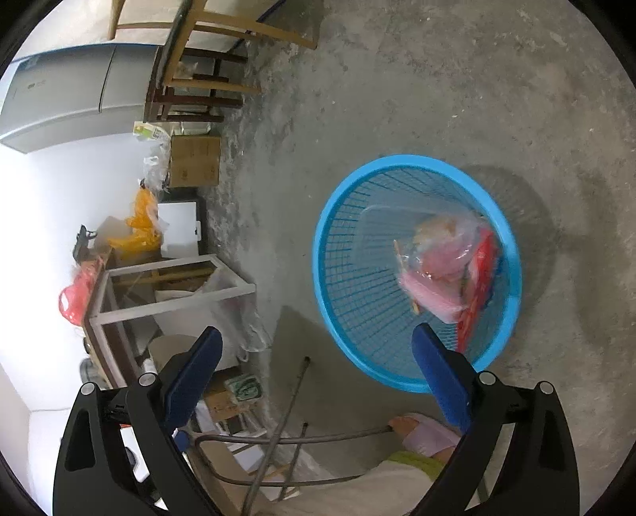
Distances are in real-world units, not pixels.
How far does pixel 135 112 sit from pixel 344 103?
4.363 feet

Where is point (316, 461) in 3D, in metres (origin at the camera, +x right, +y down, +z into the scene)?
(0.007, 0.923, 0.860)

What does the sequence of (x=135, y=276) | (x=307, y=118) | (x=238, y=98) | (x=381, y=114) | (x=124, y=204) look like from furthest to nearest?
1. (x=124, y=204)
2. (x=135, y=276)
3. (x=238, y=98)
4. (x=307, y=118)
5. (x=381, y=114)

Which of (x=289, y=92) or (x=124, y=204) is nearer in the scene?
(x=289, y=92)

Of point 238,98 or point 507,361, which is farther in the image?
point 238,98

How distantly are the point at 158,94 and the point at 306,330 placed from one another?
41.90 inches

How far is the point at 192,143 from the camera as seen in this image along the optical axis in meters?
1.039

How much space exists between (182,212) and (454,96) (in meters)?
1.505

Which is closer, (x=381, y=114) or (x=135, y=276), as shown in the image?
(x=381, y=114)

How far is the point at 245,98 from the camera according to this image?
0.863 m

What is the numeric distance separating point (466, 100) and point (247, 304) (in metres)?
1.055

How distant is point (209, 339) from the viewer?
9.6 cm

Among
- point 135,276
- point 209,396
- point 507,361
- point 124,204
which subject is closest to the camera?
point 507,361

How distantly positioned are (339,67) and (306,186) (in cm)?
34.1

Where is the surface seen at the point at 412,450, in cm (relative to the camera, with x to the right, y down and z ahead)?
(21.1, 40.3, 37.9)

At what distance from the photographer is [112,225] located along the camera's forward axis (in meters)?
1.454

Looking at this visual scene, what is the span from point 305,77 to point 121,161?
171.9 centimetres

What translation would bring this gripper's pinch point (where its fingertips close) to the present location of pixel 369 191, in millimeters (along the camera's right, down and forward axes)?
(63, -120, 142)

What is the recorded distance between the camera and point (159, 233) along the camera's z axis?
137.2 cm

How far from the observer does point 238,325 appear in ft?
3.610

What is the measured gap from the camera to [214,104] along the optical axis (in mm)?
831

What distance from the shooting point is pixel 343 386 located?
0.641 meters

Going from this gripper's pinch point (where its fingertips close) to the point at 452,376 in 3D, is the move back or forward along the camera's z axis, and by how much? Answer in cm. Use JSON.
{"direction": "back", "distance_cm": 6.0}

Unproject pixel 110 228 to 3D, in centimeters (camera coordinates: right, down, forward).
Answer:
(-164.4, -28.1, 145.1)

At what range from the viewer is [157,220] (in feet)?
4.374

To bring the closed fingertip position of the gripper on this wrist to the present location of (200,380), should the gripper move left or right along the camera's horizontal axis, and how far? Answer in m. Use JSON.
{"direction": "left", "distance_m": 0.047}

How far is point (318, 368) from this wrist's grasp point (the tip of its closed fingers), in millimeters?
668
